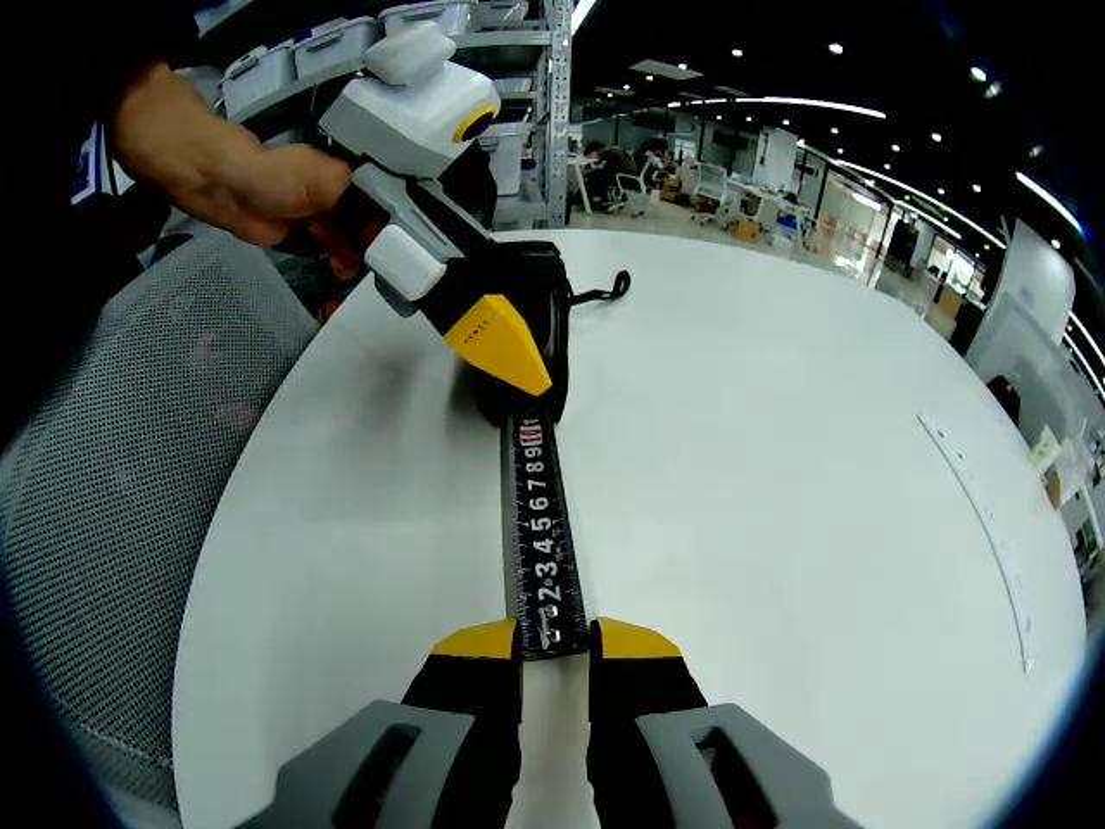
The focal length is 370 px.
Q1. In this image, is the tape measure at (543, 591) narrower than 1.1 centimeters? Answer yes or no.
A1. No.

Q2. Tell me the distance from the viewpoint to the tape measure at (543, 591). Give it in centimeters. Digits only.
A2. 11.5

